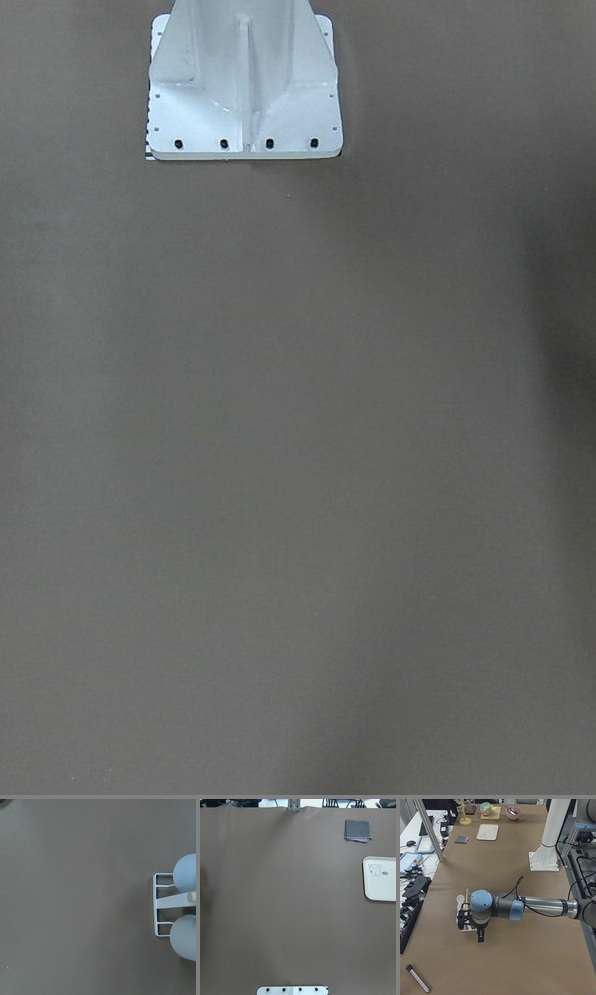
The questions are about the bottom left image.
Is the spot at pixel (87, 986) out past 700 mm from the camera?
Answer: No
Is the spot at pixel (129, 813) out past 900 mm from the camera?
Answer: No
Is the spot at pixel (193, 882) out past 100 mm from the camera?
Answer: Yes
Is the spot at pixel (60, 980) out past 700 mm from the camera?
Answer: No
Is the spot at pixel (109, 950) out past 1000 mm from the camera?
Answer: No
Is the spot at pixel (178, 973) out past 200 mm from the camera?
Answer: Yes
